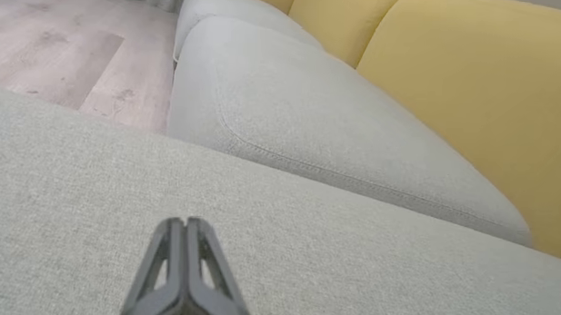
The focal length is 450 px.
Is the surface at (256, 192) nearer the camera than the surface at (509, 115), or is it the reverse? The surface at (256, 192)
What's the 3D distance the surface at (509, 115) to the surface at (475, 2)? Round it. 0.4 meters
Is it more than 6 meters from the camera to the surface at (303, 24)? No
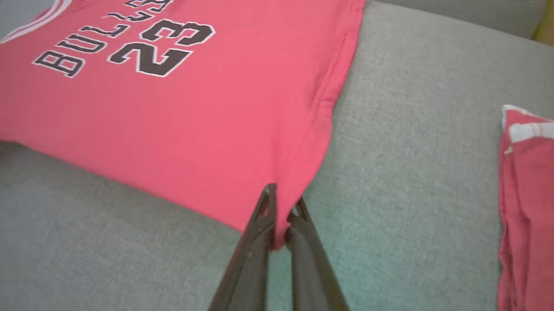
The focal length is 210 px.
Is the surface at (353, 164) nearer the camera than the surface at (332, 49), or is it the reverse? The surface at (353, 164)
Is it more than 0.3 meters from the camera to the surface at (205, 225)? No
